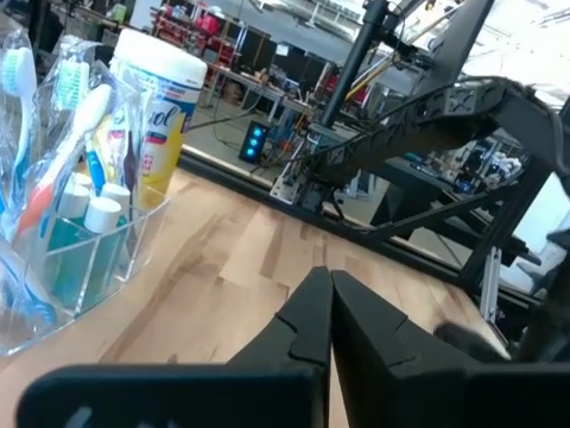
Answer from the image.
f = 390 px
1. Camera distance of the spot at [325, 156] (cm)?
roughly 74.1 cm
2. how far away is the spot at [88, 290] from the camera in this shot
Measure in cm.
roughly 31.7 cm
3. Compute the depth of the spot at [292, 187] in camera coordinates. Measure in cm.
roughly 79.0 cm
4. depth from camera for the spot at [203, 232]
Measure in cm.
roughly 53.0 cm
